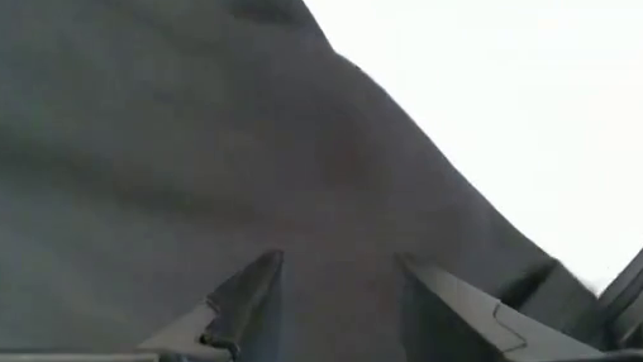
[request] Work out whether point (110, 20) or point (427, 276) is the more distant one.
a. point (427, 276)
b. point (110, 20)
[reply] b
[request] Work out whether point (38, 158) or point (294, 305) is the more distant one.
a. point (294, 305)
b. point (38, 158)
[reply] a
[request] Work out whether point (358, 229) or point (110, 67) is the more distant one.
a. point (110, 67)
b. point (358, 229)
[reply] b
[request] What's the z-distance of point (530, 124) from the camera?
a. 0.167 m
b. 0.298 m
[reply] a
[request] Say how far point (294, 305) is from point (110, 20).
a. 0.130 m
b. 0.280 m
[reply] a
